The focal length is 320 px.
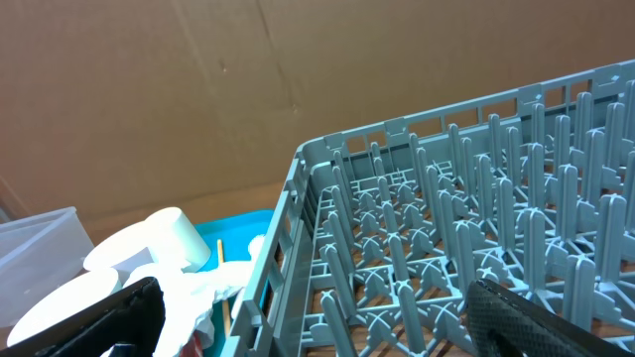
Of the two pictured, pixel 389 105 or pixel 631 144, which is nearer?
pixel 631 144

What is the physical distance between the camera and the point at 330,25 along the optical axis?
0.52 m

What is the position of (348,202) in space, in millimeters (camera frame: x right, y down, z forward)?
(46, 35, 439)

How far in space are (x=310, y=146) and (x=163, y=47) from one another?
13.08 inches

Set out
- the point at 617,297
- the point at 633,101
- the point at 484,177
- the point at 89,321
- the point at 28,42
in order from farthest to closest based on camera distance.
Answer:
the point at 28,42
the point at 633,101
the point at 484,177
the point at 617,297
the point at 89,321

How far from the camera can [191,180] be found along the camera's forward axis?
0.70m

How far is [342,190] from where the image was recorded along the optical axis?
45.3 centimetres

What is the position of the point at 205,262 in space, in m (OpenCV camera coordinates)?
(-0.155, 0.121, 0.457)

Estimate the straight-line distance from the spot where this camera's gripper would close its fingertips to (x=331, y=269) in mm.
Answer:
189

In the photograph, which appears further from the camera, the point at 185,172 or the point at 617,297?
the point at 185,172

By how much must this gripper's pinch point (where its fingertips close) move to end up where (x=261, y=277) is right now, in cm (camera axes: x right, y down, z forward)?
(-4.1, 4.2, 15.1)

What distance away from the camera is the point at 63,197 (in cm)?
77.7

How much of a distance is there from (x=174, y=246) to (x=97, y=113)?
0.41 meters

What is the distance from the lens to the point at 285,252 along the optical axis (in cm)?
31.5

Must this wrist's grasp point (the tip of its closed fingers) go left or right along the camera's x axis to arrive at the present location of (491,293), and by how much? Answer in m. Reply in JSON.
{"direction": "right", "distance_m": 0.046}

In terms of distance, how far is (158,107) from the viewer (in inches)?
24.78

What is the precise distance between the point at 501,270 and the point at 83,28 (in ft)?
2.44

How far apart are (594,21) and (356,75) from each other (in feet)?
1.17

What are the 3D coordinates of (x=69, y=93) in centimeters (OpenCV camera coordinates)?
(-49.3, -16.9, 64.2)

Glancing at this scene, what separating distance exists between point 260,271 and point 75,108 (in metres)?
0.64

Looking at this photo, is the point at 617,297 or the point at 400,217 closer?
the point at 617,297

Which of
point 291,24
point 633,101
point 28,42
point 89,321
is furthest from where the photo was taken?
point 28,42

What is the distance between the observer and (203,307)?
1.101 feet

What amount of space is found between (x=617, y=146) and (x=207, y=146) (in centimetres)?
62.8

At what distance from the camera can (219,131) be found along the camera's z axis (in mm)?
635

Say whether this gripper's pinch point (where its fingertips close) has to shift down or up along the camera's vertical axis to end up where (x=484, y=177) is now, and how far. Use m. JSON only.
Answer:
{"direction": "up", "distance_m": 0.035}

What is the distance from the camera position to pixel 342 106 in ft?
1.90
